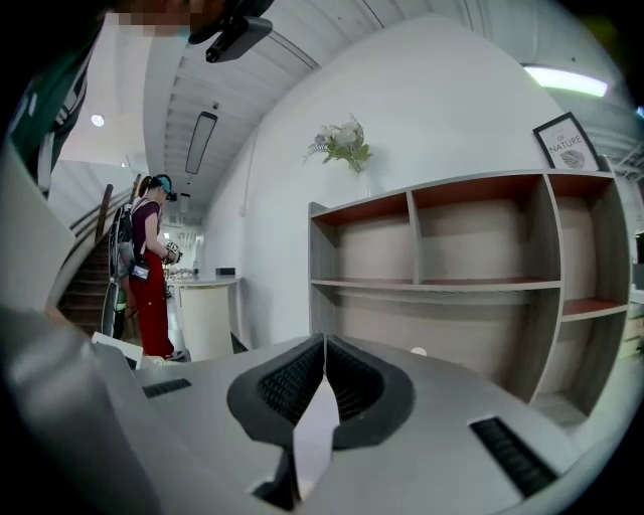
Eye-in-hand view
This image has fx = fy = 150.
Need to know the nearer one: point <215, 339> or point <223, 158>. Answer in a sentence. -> Point <215, 339> sits closer.
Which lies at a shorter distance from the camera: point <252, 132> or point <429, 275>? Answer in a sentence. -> That would be point <429, 275>.
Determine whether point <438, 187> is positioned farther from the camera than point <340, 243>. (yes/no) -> no
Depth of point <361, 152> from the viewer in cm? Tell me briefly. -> Close to 42cm.
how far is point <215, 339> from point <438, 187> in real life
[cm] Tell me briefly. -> About 126cm.
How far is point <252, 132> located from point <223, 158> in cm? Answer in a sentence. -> It comes to 81cm.
